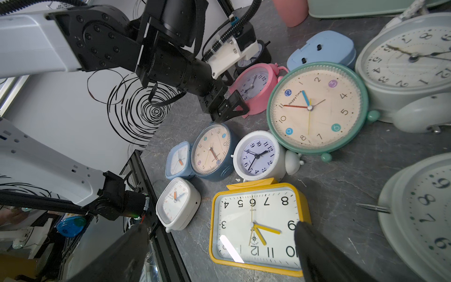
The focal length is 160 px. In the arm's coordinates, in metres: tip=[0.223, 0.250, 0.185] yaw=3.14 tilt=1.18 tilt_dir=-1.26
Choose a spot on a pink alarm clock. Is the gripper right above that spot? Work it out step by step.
Pink alarm clock: at (256, 82)
Going straight down, the gripper lands at: (294, 245)
Gap right in the image ≈ -0.005 m
Gap up in the image ≈ 0.284 m
Image right, in the arm's axes = (cos(yaw), sin(yaw)) = (cos(3.14), sin(3.14)) = (-1.000, 0.002)
Image up, in the arm's axes = (-sin(yaw), cos(yaw)) = (-0.002, -1.000)
Move = gap right · image right + gap up · image up = -0.005 · (-1.000, 0.002) + 0.284 · (-0.002, -1.000) = (0.004, -0.284) m
Goal = tip + move = (0.223, 0.250) + (0.004, -0.284) = (0.227, -0.034) m
Distance to move = √(0.004² + (-0.284)²) = 0.284 m
Lined up (within 0.02 m)? 0.284 ≥ 0.02, so no
